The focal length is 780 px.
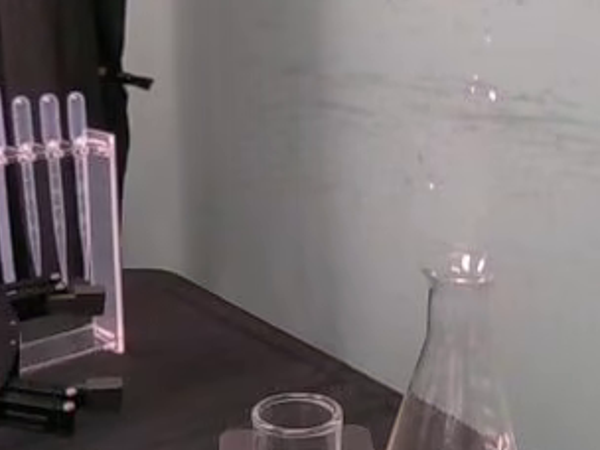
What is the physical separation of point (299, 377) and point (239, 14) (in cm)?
73.2

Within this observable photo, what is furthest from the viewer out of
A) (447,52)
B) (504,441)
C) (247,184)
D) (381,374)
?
(247,184)

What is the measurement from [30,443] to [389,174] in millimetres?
584

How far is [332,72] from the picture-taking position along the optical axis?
1.049 meters

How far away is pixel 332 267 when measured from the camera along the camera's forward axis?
111.9 centimetres

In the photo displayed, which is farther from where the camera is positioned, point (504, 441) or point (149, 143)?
point (149, 143)

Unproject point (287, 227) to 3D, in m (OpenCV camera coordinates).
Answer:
(-0.021, 0.004, 1.195)

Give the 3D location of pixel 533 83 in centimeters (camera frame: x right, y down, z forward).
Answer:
(23.7, -14.4, 80.0)

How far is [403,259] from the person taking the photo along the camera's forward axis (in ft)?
3.277

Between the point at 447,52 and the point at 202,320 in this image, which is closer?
the point at 202,320

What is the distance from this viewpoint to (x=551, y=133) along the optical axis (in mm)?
793

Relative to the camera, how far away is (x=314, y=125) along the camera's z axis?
3.607 ft

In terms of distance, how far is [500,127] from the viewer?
84.3 cm

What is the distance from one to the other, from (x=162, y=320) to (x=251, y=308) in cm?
56.7

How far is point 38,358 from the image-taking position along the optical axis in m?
0.648

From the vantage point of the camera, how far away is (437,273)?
42.3 cm

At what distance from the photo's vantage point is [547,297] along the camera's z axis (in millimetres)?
832

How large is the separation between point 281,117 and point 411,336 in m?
0.376

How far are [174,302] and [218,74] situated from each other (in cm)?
58.8

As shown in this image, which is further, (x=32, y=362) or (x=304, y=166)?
(x=304, y=166)

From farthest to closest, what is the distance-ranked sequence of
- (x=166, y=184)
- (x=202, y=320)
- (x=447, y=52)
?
(x=166, y=184), (x=447, y=52), (x=202, y=320)

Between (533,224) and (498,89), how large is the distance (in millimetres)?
147

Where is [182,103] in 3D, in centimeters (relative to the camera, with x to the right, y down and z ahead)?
(-21.4, -22.1, 139.4)
